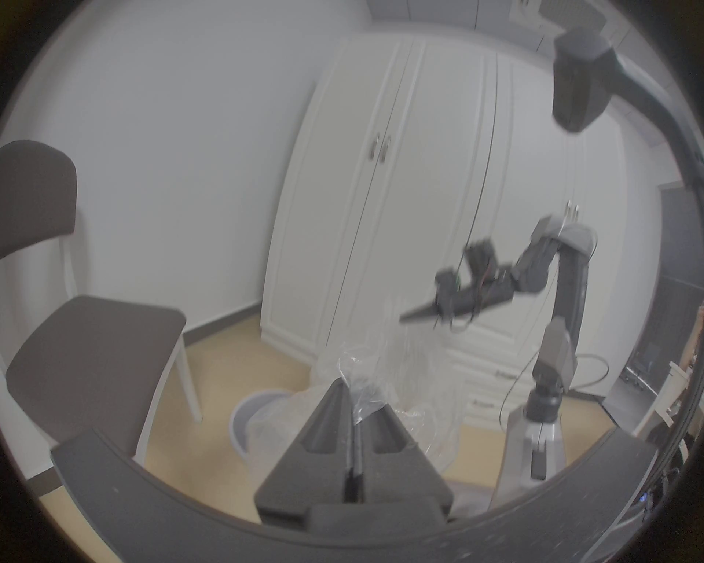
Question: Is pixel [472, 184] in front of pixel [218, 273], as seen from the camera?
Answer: yes

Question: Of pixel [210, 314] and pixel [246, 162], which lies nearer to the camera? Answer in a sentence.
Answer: The nearer one is pixel [246, 162].

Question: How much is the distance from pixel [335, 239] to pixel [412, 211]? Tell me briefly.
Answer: Around 31.3 centimeters.

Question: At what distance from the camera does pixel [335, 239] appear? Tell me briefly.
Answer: Roughly 74.6 centimeters.

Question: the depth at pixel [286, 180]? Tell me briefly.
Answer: Approximately 76.2 centimeters.

